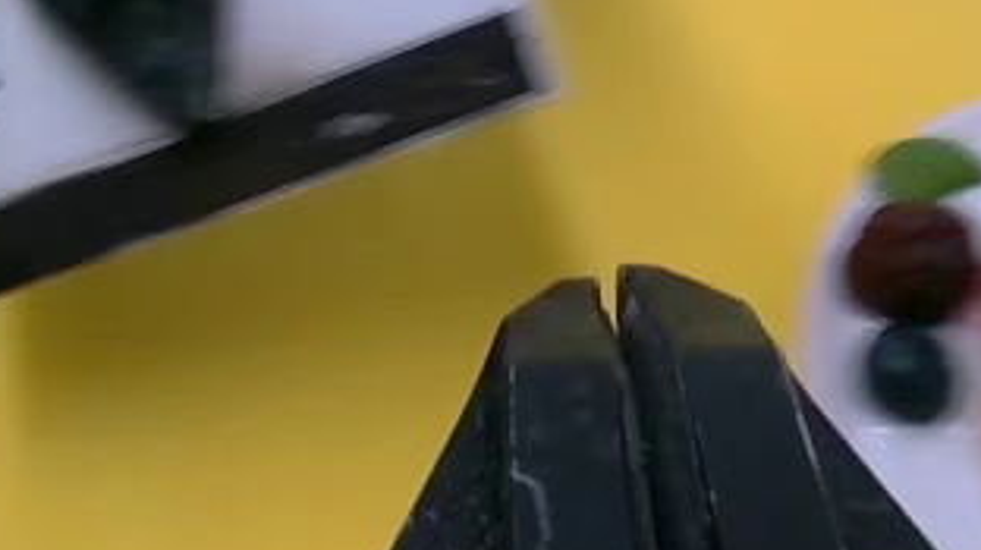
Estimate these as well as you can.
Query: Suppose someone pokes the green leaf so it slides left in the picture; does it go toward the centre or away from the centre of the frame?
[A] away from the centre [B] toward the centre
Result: [B]
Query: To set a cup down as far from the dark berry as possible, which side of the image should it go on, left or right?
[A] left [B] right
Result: [A]
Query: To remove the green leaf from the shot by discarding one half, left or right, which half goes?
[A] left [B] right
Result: [B]
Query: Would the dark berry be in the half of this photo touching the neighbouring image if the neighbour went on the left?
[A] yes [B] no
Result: [B]
